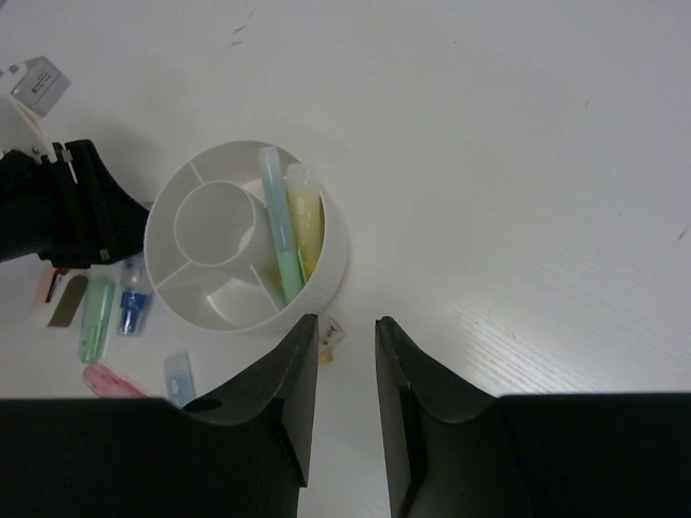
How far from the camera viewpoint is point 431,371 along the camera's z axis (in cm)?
9.3

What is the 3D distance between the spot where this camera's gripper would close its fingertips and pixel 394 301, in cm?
22.5

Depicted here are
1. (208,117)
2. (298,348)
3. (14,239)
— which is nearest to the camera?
(298,348)

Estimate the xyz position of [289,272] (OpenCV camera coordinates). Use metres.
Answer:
(-0.045, 0.006, 0.303)

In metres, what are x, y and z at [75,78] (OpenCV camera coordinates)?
(-0.337, -0.225, 0.509)

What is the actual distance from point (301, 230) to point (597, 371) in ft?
0.819

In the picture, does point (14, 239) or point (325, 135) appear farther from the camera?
point (325, 135)

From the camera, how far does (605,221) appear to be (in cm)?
34.3

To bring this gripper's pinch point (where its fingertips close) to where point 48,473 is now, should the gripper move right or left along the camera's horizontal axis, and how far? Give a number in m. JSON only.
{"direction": "left", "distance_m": 0.019}

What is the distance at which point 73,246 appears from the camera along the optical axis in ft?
1.088

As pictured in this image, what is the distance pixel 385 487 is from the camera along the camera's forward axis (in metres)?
0.343

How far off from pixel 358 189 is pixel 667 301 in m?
0.266

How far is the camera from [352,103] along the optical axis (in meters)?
0.416

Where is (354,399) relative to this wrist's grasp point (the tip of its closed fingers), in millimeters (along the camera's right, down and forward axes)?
(4, 94, 213)

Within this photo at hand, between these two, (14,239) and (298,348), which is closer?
(298,348)

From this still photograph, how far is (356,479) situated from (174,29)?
0.516 meters

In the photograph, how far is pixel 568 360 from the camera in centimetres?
33.0

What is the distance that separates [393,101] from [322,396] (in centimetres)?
28.1

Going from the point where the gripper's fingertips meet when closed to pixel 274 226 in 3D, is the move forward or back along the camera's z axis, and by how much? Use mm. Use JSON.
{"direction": "forward", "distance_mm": 146}

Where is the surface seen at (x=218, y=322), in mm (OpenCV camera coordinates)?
(-114, 49, 360)

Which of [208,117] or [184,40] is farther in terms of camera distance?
[184,40]

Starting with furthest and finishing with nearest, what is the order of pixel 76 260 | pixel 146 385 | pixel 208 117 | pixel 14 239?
pixel 208 117 > pixel 146 385 > pixel 76 260 > pixel 14 239

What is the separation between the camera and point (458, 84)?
394 millimetres

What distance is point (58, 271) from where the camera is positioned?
0.438 m

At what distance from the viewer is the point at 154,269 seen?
326mm

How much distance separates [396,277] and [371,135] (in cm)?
14.0

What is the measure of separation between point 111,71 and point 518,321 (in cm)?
52.5
